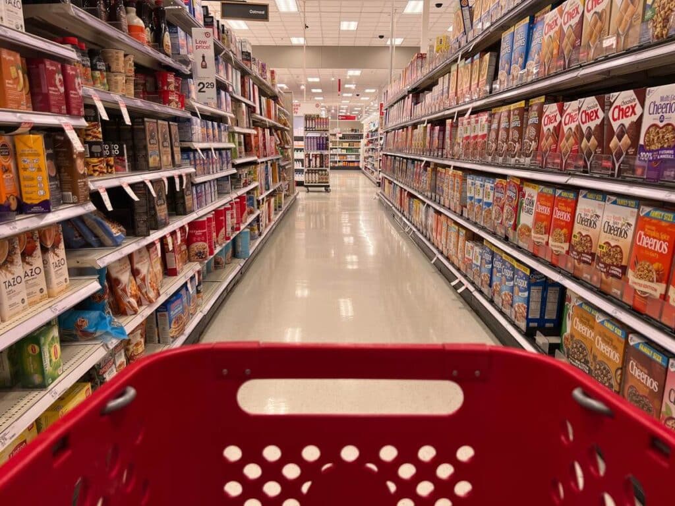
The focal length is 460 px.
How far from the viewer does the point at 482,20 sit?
3438mm

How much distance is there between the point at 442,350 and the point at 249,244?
4388 millimetres

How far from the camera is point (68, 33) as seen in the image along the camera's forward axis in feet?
7.14

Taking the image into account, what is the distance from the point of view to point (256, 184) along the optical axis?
5840 millimetres

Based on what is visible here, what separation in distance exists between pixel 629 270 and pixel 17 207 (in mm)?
2147

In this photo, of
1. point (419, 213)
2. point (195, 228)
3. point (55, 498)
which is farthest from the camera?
point (419, 213)

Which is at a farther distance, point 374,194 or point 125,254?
point 374,194

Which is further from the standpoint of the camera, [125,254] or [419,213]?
[419,213]

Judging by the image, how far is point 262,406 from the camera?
2367mm

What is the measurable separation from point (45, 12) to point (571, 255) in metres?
2.45

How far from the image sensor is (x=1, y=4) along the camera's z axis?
133cm

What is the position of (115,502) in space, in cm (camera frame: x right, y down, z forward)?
(-39, 44, 80)

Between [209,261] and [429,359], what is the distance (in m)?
3.50

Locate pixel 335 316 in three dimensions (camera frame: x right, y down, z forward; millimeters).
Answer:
(-13, 503, 3609)

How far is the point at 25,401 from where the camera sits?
150cm

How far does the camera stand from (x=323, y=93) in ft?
81.8

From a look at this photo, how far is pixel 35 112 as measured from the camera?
1493 millimetres

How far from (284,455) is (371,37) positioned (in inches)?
563

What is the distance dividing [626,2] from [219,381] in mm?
2000

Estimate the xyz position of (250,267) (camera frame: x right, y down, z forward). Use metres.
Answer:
(-0.97, 0.16, 5.07)

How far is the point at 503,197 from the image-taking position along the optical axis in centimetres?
302

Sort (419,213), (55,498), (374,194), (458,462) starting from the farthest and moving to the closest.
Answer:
(374,194)
(419,213)
(458,462)
(55,498)
